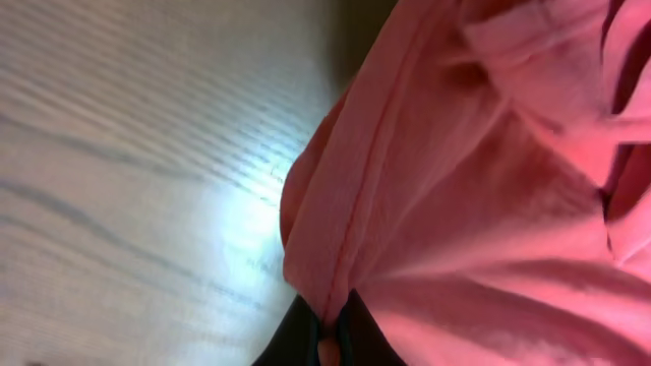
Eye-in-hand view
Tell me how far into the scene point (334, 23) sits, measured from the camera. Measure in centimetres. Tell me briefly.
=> The distance from the camera to point (334, 23) is 16 cm.
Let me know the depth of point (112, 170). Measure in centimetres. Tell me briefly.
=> The distance between the lens and point (112, 170) is 19 cm.
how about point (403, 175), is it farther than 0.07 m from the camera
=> Yes.
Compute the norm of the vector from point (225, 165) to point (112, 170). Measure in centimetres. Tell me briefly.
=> Measured in 3D, the distance from point (225, 165) to point (112, 170) is 7 cm.
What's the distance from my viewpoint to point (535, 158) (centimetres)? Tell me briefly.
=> Seen from the camera, point (535, 158) lies at a depth of 17 cm.
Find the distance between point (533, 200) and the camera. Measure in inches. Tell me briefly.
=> The camera is separated from point (533, 200) by 7 in.
